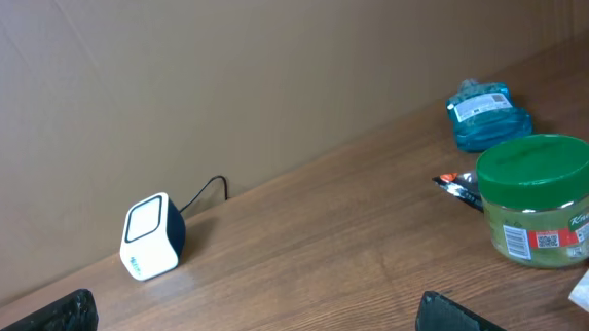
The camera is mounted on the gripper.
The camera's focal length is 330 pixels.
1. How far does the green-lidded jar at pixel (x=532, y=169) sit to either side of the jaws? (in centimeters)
right: 19.5 cm
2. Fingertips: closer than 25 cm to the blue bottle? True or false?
false
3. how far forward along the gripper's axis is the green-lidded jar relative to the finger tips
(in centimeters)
14.7 cm
